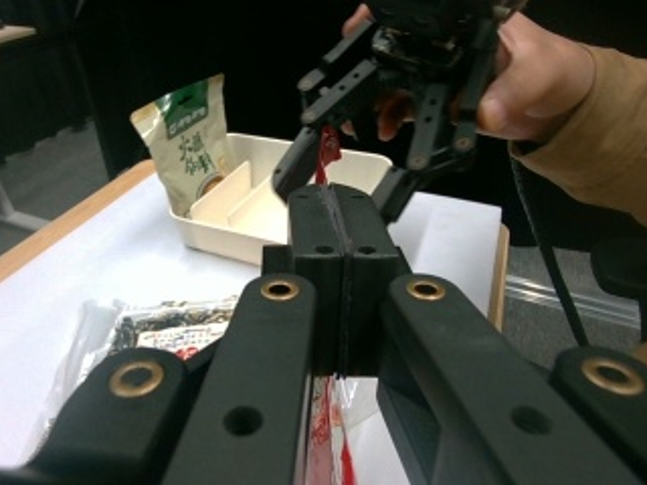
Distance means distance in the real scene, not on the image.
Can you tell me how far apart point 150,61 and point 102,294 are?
1074 millimetres

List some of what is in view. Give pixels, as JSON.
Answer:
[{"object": "packet", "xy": [328, 425]}]

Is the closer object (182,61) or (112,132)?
(182,61)

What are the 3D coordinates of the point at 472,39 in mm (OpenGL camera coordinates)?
(75, 103, -227)

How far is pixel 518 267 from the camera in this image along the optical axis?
148.8cm

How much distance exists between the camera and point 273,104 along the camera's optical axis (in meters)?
1.185

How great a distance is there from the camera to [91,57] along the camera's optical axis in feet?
4.397

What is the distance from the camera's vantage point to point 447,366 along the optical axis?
0.201 ft

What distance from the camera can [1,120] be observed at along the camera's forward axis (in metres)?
2.160

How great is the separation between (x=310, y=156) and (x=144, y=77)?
1.315 m

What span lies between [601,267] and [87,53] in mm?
1477

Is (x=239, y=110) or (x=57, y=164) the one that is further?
(x=57, y=164)

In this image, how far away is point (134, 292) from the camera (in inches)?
18.16

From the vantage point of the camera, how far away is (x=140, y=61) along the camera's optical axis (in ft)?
4.312

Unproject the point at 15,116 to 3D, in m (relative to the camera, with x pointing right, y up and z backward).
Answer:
(-1.644, 0.674, -2.227)

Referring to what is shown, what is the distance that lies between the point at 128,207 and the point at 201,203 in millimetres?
170

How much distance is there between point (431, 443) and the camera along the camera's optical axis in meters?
0.071

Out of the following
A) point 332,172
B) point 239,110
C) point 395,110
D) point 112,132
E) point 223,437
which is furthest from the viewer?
point 112,132
